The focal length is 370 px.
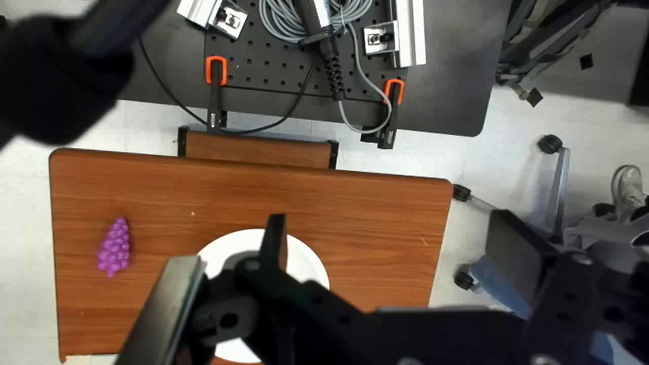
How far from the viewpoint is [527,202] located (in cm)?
148.2

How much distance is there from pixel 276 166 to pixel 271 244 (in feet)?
1.41

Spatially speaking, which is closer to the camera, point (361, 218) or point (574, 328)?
point (574, 328)

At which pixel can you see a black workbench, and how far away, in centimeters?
[451,75], 56.2 centimeters

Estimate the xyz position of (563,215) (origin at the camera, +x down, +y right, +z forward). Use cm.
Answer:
(12.9, 96.8, 151.4)

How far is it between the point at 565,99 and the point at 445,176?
1.729 feet

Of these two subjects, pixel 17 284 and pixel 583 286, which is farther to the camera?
pixel 17 284

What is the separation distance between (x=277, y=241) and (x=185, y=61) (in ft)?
1.49

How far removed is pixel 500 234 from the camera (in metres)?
0.15

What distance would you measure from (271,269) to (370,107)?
0.47m

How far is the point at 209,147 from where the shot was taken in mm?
1094

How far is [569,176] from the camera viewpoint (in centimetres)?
148.0

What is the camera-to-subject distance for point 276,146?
3.672ft

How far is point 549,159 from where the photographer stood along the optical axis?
144.7cm

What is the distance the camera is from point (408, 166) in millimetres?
1366

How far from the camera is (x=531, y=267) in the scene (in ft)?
0.43

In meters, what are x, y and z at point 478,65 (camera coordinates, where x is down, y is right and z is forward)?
(-0.180, 0.233, 0.565)

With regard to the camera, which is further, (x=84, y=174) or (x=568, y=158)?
(x=568, y=158)
